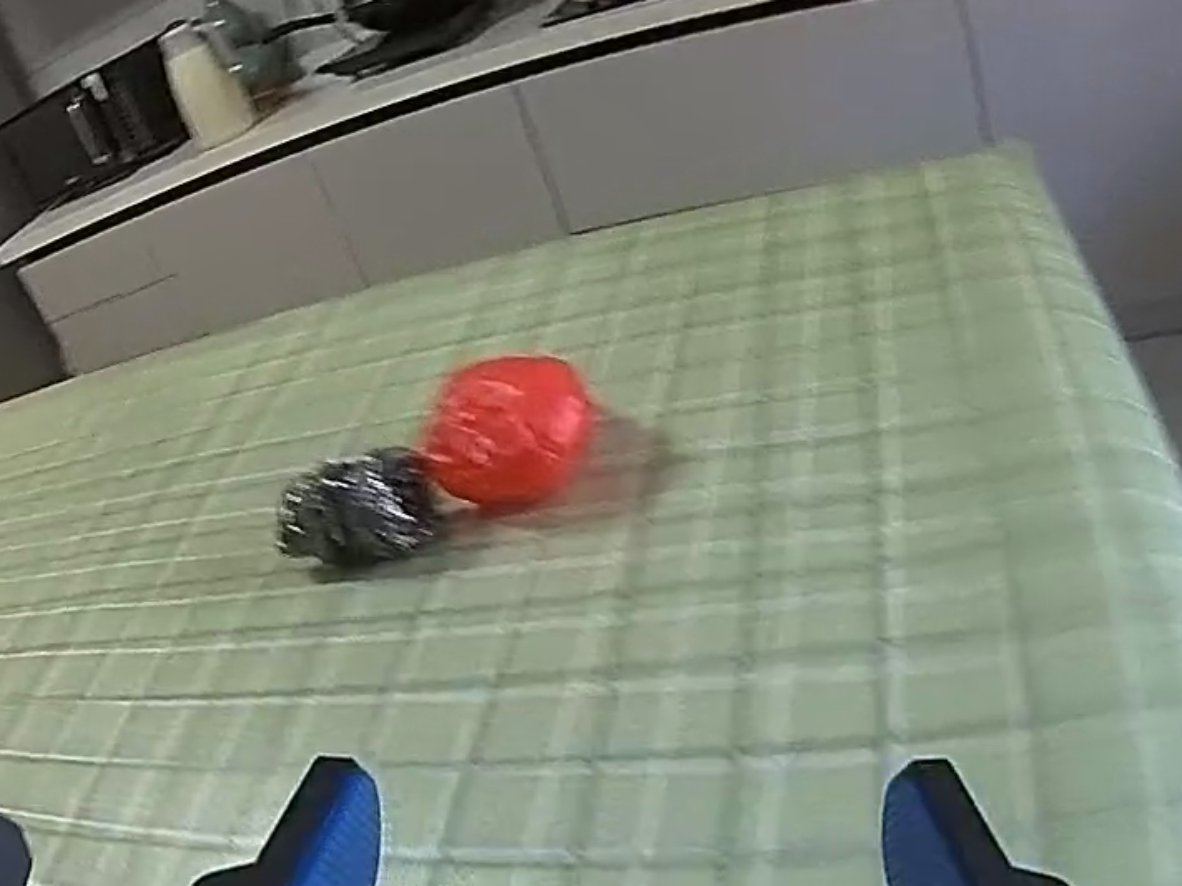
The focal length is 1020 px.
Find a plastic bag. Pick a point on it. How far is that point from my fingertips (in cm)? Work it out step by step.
Where the fingertips would meet: pixel (634, 797), depth ≈ 12.9 cm
Plastic bag: pixel (509, 429), depth ≈ 41.0 cm
Ahead = object depth - fingertip depth = 41.0 - 12.9 = 28.1 cm
Right of the fingertips ≈ -4.8 cm
Down from the fingertips ≈ -7.2 cm
Straight-line distance = √(ahead² + right² + down²) = √(28.1² + (-4.8)² + (-7.2)²) = 29.4 cm
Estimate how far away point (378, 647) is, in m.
0.394
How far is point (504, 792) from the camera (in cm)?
31.8
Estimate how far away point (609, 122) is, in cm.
165.1
